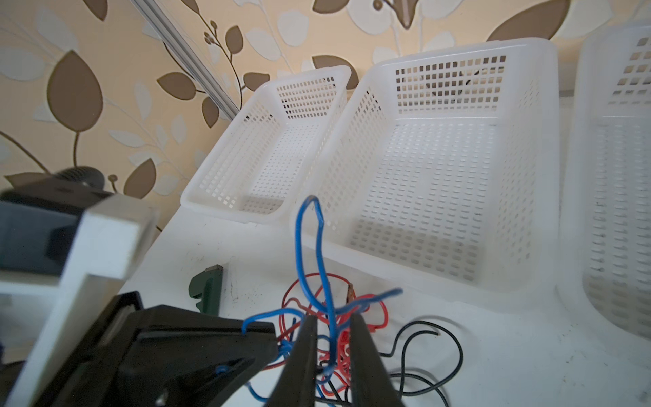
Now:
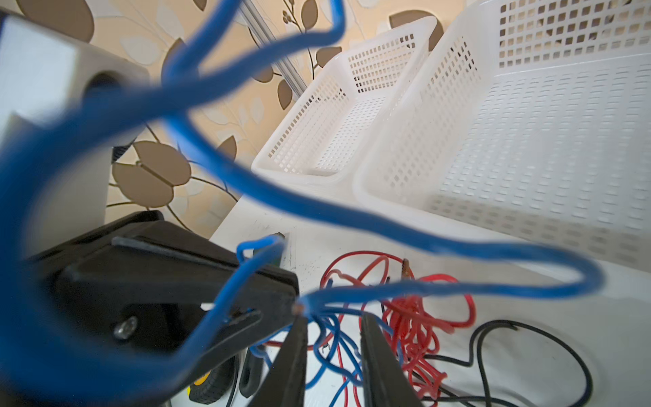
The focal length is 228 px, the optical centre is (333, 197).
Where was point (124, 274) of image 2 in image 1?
moved
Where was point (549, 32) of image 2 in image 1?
[428, 93]
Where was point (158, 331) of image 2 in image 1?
moved
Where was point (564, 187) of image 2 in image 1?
[439, 212]
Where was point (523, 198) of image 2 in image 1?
[416, 221]
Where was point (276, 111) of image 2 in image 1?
[201, 130]
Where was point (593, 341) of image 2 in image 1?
[456, 320]
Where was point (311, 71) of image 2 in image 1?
[239, 91]
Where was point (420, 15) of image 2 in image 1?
[338, 62]
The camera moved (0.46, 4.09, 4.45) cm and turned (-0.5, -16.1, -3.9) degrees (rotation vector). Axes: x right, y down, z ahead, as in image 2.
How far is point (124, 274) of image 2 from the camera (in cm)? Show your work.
Same point in image 1: it moved, so can't triangulate
Depth ≈ 8.1 cm
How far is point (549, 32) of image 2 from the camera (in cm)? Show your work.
Same point in image 1: (428, 93)
Lens distortion: small, but non-square pixels can throw off triangulation
Depth ≈ 30.2 cm
